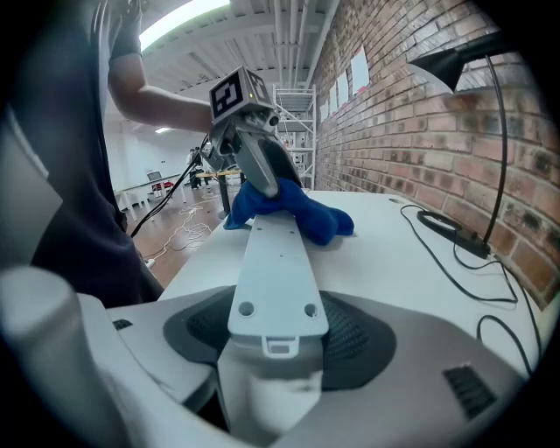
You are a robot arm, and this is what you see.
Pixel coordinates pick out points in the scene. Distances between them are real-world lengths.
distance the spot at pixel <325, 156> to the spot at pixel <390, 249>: 1587 millimeters
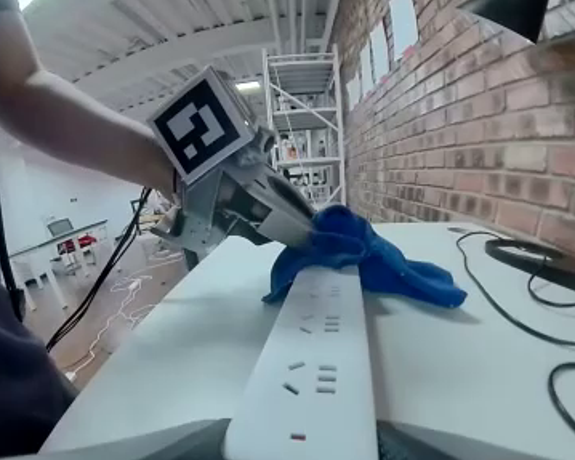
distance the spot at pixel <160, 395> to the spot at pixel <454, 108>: 845 millimeters
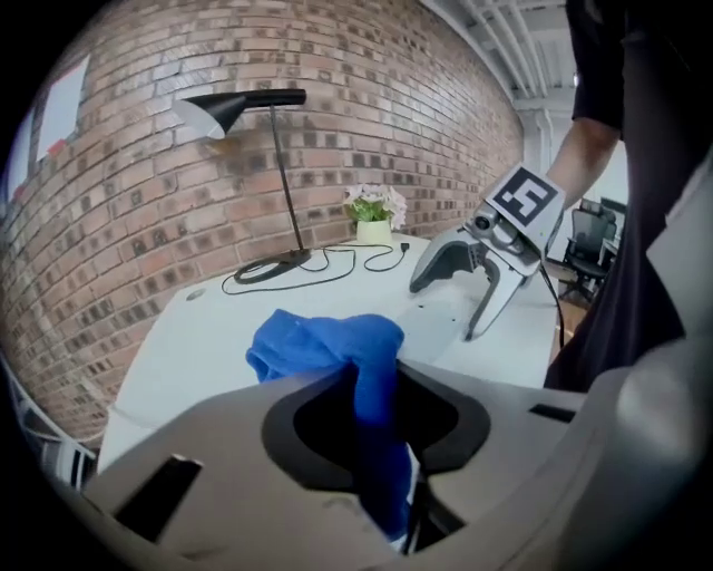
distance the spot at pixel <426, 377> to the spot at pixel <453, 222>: 1136 millimeters
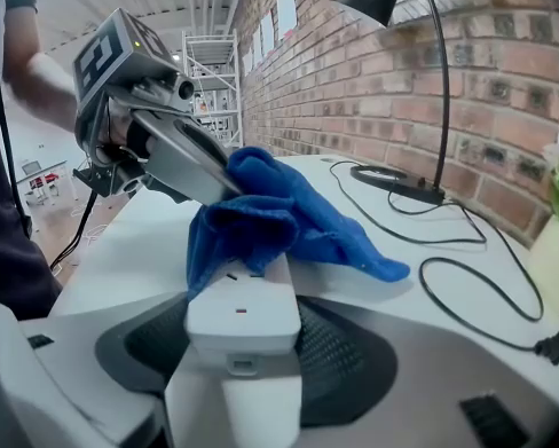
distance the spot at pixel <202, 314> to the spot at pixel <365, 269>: 105 millimeters
